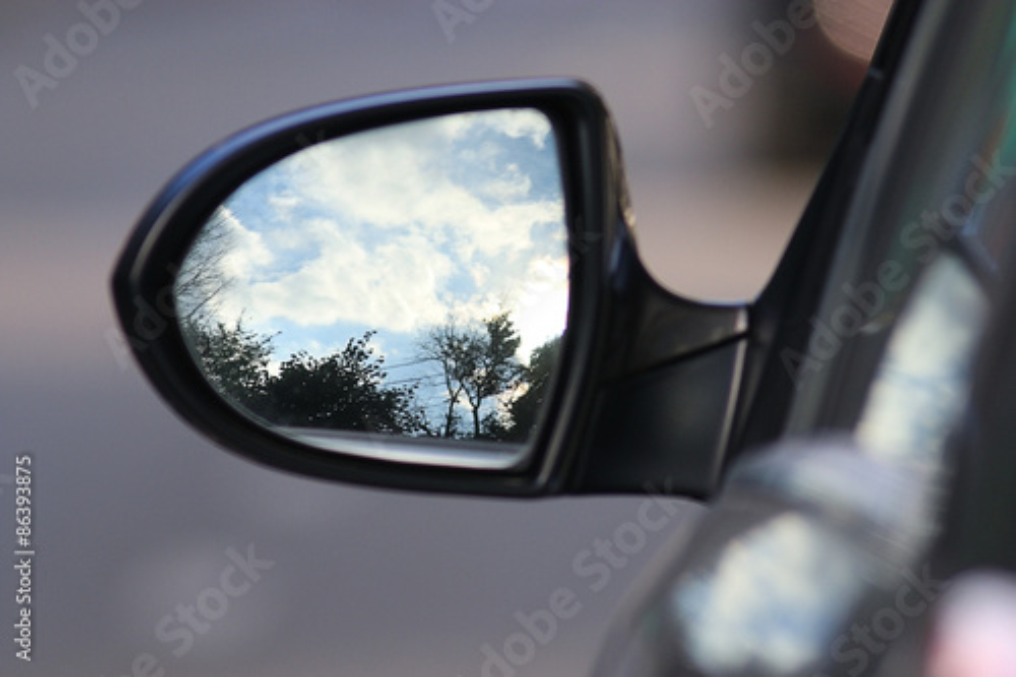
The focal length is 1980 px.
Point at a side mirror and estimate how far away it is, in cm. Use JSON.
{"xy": [419, 295], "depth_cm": 84.9}
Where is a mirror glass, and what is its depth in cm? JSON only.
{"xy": [391, 289], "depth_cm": 85.7}
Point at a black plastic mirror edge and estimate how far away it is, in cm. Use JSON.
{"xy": [340, 120], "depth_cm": 80.2}
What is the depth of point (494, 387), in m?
0.810
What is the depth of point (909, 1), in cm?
70.5
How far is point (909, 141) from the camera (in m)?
0.660
